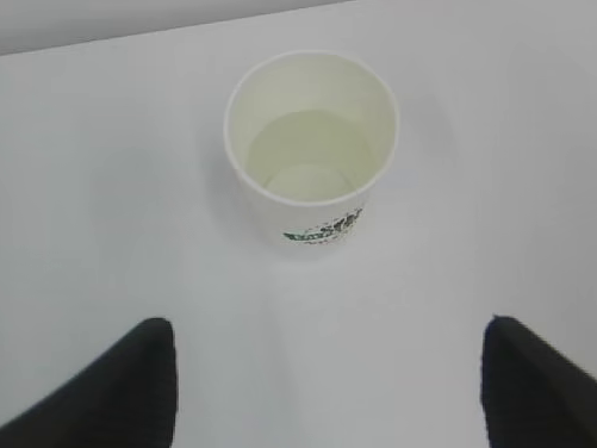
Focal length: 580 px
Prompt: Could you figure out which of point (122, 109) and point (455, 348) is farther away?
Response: Point (122, 109).

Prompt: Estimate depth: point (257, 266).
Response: About 371 millimetres.

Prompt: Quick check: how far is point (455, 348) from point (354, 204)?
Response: About 129 millimetres.

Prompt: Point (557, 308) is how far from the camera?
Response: About 360 millimetres.

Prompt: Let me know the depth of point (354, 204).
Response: About 278 millimetres.

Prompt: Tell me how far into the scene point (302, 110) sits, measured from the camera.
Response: About 328 millimetres.

